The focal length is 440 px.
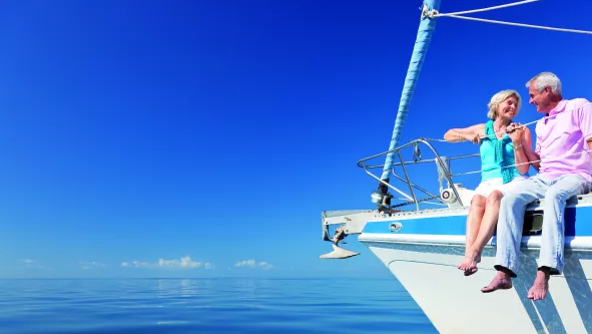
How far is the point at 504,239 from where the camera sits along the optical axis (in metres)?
3.68

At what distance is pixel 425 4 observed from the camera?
22.8 feet

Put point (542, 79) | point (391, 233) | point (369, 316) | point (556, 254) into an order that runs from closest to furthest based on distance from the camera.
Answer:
1. point (556, 254)
2. point (542, 79)
3. point (391, 233)
4. point (369, 316)

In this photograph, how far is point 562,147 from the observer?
3.93 meters

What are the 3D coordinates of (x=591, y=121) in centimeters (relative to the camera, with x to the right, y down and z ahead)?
(248, -38, 378)

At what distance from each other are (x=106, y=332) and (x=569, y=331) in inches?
287

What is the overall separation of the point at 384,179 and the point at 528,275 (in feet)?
10.1

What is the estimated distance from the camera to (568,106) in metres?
3.96

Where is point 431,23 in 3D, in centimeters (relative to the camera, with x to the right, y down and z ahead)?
(206, -219, 682)

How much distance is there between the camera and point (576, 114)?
3.88 metres

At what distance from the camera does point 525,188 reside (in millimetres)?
3838

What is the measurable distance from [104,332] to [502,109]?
753cm

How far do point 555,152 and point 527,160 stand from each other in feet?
1.16

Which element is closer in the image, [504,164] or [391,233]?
[504,164]

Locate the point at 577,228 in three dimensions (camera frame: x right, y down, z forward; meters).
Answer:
(2.26, 0.49, 3.61)

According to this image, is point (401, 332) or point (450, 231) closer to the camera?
point (450, 231)

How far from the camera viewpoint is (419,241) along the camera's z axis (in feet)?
16.5

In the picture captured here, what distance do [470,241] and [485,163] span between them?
3.53 ft

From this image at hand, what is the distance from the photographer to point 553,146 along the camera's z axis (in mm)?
3978

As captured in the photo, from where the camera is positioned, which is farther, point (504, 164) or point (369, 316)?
point (369, 316)

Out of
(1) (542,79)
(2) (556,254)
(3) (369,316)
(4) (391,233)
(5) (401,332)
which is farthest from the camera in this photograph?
(3) (369,316)

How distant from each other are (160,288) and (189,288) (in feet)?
6.33

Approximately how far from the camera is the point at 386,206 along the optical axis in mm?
6494
